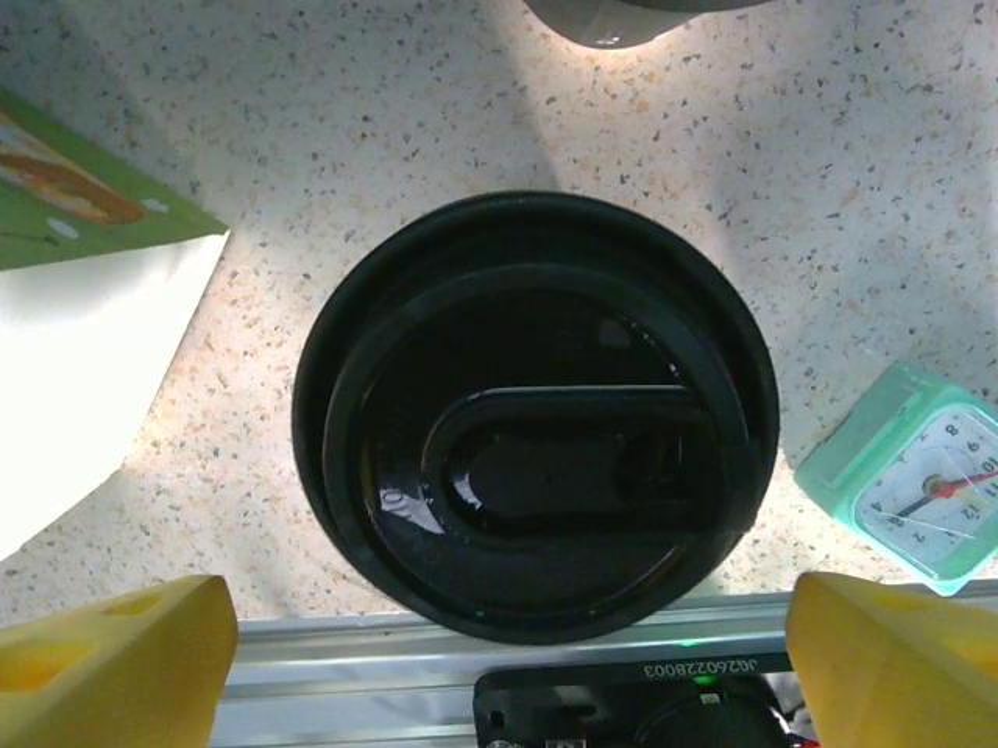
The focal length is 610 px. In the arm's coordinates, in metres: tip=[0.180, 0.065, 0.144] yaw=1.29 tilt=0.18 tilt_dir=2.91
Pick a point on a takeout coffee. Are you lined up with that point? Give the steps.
Takeout coffee: pixel (534, 412)
Where the gripper would land: (510, 561)
Offset right in the picture ~ 0.004 m
Offset up in the picture ~ 0.028 m
Picture right, in the arm's axes = (cos(yaw), sin(yaw)) = (cos(1.29), sin(1.29)) = (0.277, 0.961)
Picture up, in the arm's axes = (-sin(yaw), cos(yaw)) = (-0.961, 0.277)
Move = offset right * picture right + offset up * picture up = 0.004 * (0.277, 0.961) + 0.028 * (-0.961, 0.277) = (-0.026, 0.012) m
Target = tip + move = (0.180, 0.065) + (-0.026, 0.012) = (0.154, 0.077) m
Distance to move = sqrt((-0.026)**2 + 0.012**2) = 0.029 m
Lined up (within 0.02 m)? 0.029 >= 0.02, so no
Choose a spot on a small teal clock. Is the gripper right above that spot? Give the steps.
Small teal clock: pixel (920, 483)
Where the gripper would land: (510, 561)
Offset right in the picture ~ 0.141 m
Offset up in the picture ~ -0.034 m (as if seen from straight overhead; perspective puts the point's pixel above the landing spot)
Picture right, in the arm's axes = (cos(yaw), sin(yaw)) = (cos(1.29), sin(1.29)) = (0.277, 0.961)
Picture up, in the arm's axes = (-sin(yaw), cos(yaw)) = (-0.961, 0.277)
Move = offset right * picture right + offset up * picture up = 0.141 * (0.277, 0.961) + (-0.034) * (-0.961, 0.277) = (0.072, 0.126) m
Target = tip + move = (0.180, 0.065) + (0.072, 0.126) = (0.252, 0.191) m
Distance to move = sqrt(0.072**2 + 0.126**2) = 0.145 m
Lined up (within 0.02 m)? 0.145 >= 0.02, so no
